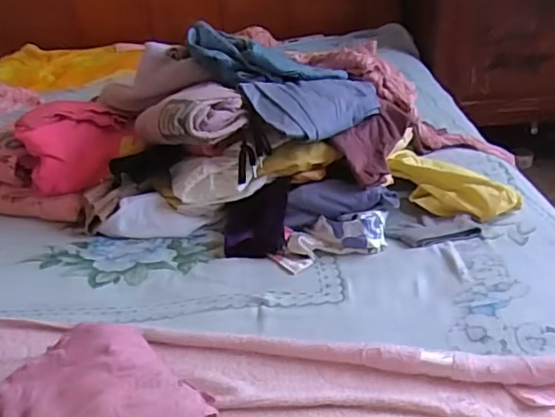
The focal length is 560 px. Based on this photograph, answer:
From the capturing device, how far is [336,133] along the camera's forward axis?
1028 millimetres

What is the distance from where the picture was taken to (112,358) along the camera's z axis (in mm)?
640

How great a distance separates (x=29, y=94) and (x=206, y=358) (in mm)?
1534

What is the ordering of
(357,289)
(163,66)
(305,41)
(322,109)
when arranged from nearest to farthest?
(357,289) < (322,109) < (163,66) < (305,41)

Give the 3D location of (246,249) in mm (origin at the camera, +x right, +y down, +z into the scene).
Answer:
(-52, 69, 936)

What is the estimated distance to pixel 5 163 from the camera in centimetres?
105.6

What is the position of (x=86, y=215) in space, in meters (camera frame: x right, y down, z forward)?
(-0.357, 0.014, 1.046)

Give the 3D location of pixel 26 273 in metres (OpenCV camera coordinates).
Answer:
(-0.413, 0.107, 0.922)

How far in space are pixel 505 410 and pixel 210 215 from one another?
0.62 meters

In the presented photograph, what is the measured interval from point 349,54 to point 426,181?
339 millimetres

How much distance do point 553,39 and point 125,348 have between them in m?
2.04

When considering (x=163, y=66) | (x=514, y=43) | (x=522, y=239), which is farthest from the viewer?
(x=514, y=43)

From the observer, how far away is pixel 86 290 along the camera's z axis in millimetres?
876

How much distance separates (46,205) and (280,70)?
0.52 metres

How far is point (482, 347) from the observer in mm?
704

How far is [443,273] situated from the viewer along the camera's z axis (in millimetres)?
848

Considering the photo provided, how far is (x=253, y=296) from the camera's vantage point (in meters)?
0.83

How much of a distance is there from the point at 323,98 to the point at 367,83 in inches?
5.99

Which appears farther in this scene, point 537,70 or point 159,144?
point 537,70

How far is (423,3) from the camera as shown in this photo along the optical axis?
2.14 metres

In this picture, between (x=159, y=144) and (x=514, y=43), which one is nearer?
(x=159, y=144)

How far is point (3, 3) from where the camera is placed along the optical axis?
240.9cm

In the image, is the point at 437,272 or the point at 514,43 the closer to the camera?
the point at 437,272
